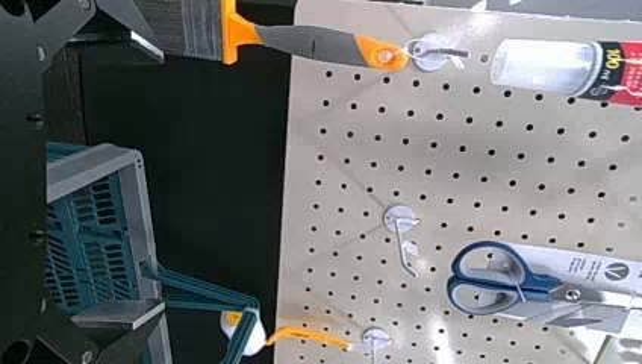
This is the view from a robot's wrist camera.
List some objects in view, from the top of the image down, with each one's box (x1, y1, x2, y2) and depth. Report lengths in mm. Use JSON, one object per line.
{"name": "orange handled tool", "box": [221, 0, 409, 71], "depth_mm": 247}
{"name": "orange gray paintbrush", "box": [136, 0, 409, 70], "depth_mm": 254}
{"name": "white pegboard", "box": [277, 2, 642, 364], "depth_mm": 357}
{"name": "white pegboard hook", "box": [406, 32, 471, 73], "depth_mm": 302}
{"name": "teal gray plastic basket", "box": [44, 143, 139, 315], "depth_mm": 336}
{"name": "white pegboard hook", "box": [383, 205, 421, 278], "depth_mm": 366}
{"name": "blue handled scissors", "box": [447, 241, 642, 315], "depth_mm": 275}
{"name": "orange handled tool", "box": [266, 326, 353, 350], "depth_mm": 420}
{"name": "white pegboard hook", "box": [362, 328, 394, 364], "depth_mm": 427}

